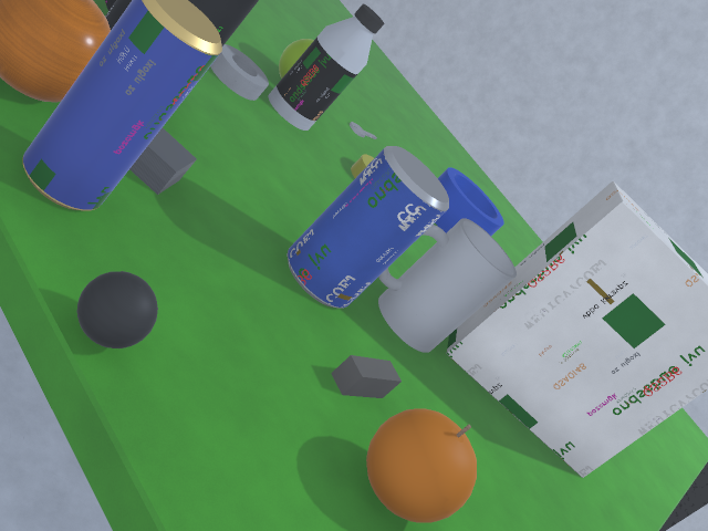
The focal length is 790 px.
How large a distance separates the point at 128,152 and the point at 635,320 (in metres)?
0.441

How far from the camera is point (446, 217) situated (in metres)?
0.955

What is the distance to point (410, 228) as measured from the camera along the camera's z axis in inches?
22.66

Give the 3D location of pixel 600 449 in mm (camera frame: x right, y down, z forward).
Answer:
(225, 168, 719)

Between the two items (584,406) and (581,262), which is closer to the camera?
(581,262)

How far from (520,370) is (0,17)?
1.615 ft

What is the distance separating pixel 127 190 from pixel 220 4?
0.156m

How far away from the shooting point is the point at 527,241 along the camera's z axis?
1230mm

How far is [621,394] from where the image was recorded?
0.695 metres

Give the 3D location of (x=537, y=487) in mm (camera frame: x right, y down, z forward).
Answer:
(152, 184, 653)

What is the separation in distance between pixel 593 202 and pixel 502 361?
16.0 cm

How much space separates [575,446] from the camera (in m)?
0.722

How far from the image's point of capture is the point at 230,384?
46.2cm

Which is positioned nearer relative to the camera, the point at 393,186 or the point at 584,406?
the point at 393,186

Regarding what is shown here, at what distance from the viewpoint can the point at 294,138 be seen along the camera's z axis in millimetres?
822

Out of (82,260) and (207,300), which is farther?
(207,300)

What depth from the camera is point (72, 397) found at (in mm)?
388
